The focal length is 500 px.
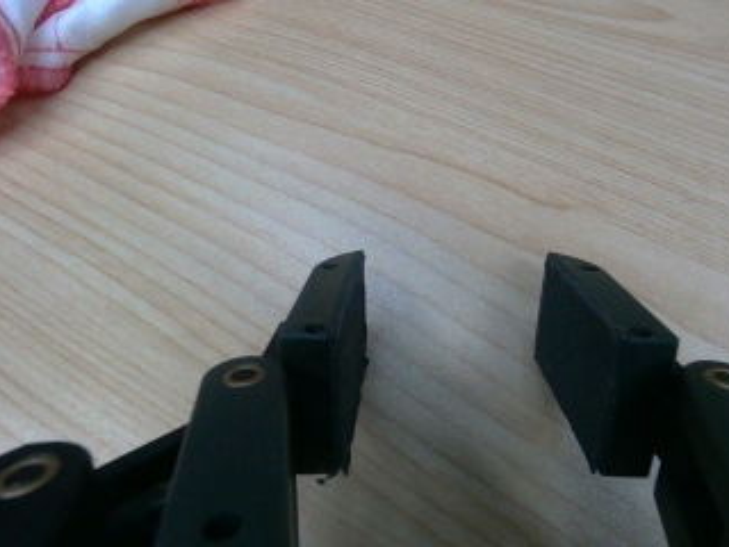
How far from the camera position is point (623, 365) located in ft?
0.217

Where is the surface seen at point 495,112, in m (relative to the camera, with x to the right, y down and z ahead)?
(0.039, -0.047, 0.143)

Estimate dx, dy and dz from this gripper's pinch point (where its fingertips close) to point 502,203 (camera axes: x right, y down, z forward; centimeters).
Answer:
(1.8, -2.7, 1.6)

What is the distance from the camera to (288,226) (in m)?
0.128

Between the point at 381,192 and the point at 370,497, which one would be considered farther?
the point at 381,192

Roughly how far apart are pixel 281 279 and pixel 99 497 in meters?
0.066

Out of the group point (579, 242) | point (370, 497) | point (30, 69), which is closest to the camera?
point (370, 497)

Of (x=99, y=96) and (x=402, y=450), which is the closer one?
(x=402, y=450)

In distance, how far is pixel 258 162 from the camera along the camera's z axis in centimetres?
13.9

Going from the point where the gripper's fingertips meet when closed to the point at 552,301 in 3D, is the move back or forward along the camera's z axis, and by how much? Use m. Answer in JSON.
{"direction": "back", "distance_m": 0.024}

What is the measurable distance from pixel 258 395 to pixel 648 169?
0.120 meters

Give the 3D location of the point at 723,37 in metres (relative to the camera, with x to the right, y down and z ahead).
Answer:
(0.118, -0.078, 0.153)

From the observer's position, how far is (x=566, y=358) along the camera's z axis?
0.082m

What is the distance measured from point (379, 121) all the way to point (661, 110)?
3.30 inches

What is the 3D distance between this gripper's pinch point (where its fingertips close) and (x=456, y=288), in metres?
0.008

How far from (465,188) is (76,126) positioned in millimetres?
115

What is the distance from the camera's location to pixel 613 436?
7.0 cm

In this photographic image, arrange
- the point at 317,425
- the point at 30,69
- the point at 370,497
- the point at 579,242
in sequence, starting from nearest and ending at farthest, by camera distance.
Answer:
the point at 317,425 < the point at 370,497 < the point at 579,242 < the point at 30,69

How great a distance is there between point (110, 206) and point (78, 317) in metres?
0.032

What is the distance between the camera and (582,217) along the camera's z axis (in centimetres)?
12.3

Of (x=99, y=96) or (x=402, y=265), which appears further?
(x=99, y=96)

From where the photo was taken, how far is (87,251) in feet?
0.424

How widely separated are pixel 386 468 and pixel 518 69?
12.3cm

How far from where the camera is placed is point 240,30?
0.168 metres

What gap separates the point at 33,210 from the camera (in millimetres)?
137

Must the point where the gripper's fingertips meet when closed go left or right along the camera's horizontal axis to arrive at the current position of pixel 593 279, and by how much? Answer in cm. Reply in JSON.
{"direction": "right", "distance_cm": 2.1}

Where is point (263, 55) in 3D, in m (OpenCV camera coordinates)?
(-0.032, -0.070, 0.161)
